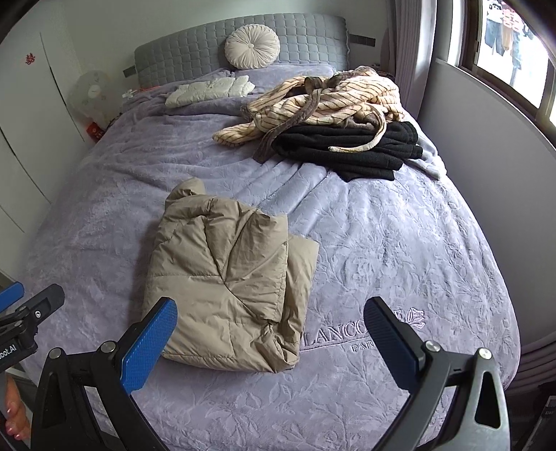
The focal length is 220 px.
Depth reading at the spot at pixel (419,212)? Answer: About 486 mm.
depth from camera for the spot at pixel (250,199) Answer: About 559 mm.
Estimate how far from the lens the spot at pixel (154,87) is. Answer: About 1277 mm.
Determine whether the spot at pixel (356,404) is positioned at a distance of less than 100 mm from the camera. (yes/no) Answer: No.
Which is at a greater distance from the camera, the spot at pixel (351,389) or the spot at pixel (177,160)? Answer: The spot at pixel (177,160).
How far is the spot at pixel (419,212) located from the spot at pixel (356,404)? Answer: About 460 mm.
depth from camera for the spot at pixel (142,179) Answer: About 683 mm.
